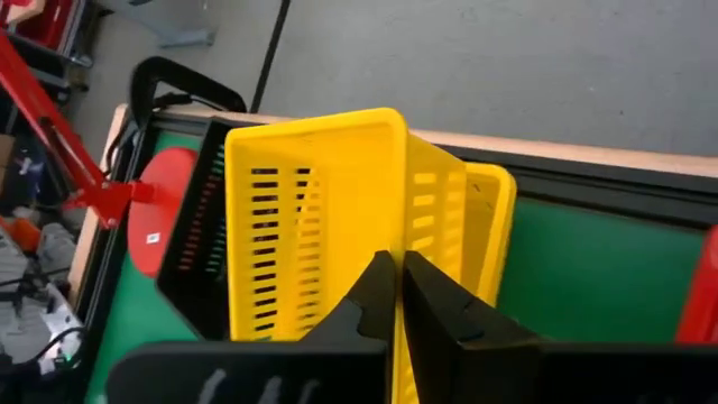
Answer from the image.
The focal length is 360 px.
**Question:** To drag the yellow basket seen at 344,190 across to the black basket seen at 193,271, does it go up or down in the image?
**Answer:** Down

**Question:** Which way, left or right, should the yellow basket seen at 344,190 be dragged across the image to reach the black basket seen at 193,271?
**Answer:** Left

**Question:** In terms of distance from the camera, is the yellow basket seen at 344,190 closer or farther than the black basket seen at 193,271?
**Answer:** Closer

